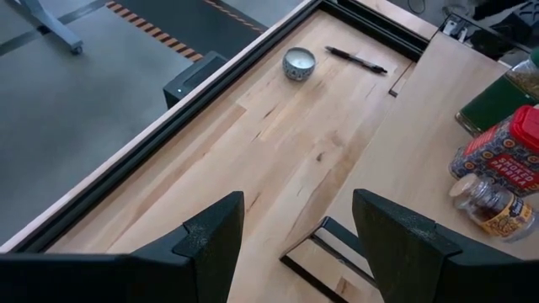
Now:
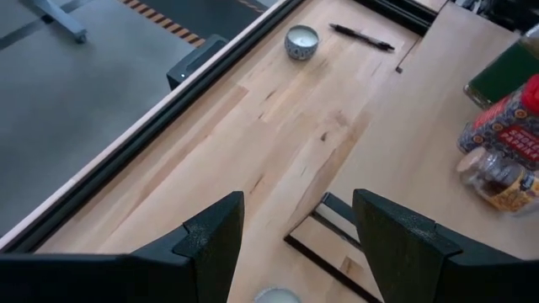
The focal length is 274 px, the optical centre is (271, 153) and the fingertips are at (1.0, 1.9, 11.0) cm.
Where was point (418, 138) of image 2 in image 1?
[412, 163]
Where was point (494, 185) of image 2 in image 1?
[486, 211]
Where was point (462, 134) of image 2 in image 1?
[454, 159]
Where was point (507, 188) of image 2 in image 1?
[498, 214]
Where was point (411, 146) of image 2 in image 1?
[406, 171]
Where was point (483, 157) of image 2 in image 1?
[475, 184]
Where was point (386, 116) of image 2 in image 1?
[382, 141]
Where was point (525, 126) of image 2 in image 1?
[514, 155]
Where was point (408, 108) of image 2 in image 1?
[402, 133]
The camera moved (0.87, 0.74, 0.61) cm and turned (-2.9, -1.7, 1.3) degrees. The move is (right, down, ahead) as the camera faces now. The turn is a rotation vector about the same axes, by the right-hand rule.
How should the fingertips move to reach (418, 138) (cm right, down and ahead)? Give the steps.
In image 1: (412, 163)
Lens distortion: small
Without the rotation = (412, 163) rotated by (2.9, 1.7, -1.3) degrees = (422, 146)
Disparity in y = 146 - 138 = 8 px, too small to triangulate
Depth ≈ 28.4 cm
Right of the camera ≈ 15.4 cm
Down from the camera ≈ -1.6 cm
Offset = (right, down, depth) - fingertips = (15.4, -1.6, 28.4) - (1.0, 1.9, 11.0) = (14.4, -3.5, 17.4) cm
Would the fingertips close on that exact spot? no
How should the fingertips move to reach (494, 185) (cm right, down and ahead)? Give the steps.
In image 1: (486, 211)
Lens distortion: small
Without the rotation = (486, 211) rotated by (2.9, 1.7, -1.3) degrees = (499, 193)
Disparity in y = 193 - 185 = 8 px, too small to triangulate
Depth ≈ 23.9 cm
Right of the camera ≈ 19.8 cm
Down from the camera ≈ 2.8 cm
Offset = (right, down, depth) - fingertips = (19.8, 2.8, 23.9) - (1.0, 1.9, 11.0) = (18.8, 0.9, 12.9) cm
Would the fingertips close on that exact spot? no
